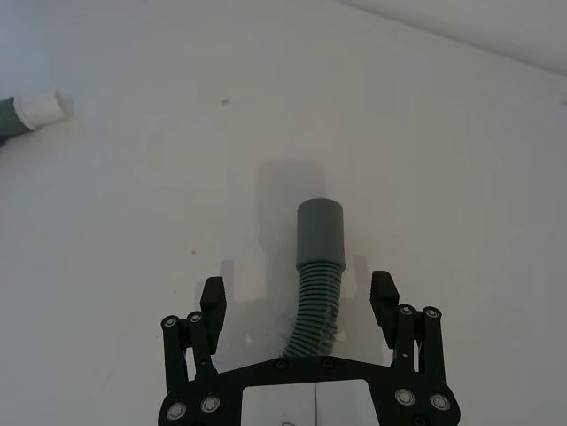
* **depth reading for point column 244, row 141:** 262 mm
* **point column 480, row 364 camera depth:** 199 mm
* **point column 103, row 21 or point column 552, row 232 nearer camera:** point column 552, row 232
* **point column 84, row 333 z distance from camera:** 211 mm
